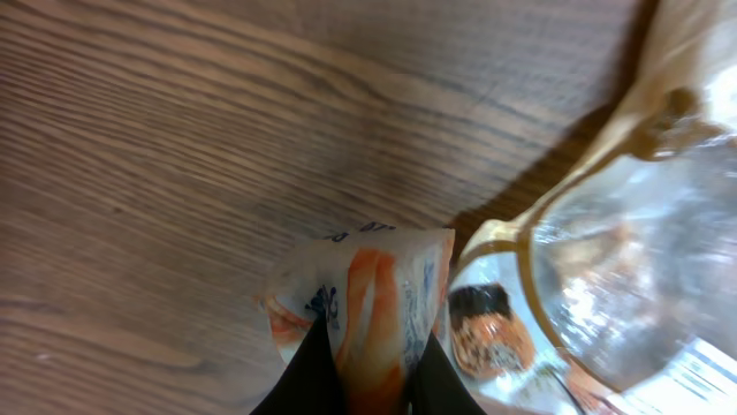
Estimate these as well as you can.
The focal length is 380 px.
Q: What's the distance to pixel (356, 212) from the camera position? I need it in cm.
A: Around 16.5 centimetres
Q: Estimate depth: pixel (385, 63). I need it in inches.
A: Around 5.9 inches
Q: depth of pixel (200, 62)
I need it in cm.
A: Around 15.9 centimetres
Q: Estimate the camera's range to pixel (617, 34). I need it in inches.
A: Around 5.4 inches
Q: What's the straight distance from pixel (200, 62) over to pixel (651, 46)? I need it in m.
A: Around 0.176 metres
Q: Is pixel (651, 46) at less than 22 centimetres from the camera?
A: Yep
